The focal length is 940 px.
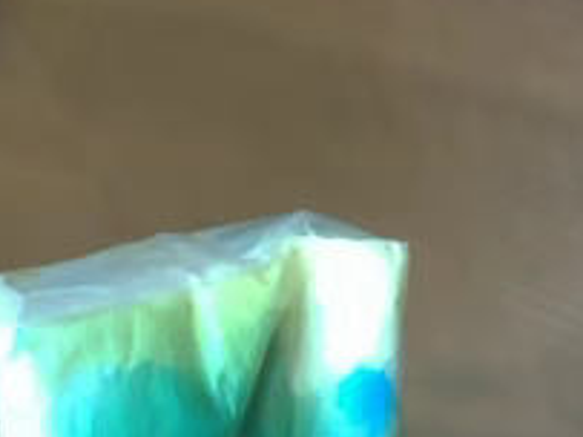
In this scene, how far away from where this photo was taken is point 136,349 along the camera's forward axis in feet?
0.279

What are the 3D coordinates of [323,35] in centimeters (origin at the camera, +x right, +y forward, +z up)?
(1.0, 37.8, 7.0)

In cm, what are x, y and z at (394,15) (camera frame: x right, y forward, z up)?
(3.6, 36.5, 7.4)

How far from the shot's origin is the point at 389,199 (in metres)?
0.344

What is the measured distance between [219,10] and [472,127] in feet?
0.426

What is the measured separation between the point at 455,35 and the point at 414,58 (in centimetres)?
1.5

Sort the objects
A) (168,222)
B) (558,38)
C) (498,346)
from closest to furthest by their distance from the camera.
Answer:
(498,346)
(558,38)
(168,222)

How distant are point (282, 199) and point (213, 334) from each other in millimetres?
276

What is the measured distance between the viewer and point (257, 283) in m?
0.093

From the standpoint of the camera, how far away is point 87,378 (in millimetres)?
83

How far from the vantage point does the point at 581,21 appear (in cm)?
33.0

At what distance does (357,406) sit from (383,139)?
0.855ft

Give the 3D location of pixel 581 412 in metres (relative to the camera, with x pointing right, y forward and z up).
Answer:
(0.085, 0.293, -0.059)

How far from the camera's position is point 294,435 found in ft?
0.314

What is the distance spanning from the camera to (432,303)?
0.325 meters

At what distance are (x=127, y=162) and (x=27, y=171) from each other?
6.3cm

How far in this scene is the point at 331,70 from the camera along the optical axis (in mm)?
371

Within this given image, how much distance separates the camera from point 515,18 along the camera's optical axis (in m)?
0.342

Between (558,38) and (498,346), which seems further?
(558,38)

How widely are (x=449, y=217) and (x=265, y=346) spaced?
0.800 feet

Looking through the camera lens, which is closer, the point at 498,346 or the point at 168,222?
the point at 498,346

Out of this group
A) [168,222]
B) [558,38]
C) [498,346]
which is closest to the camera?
[498,346]
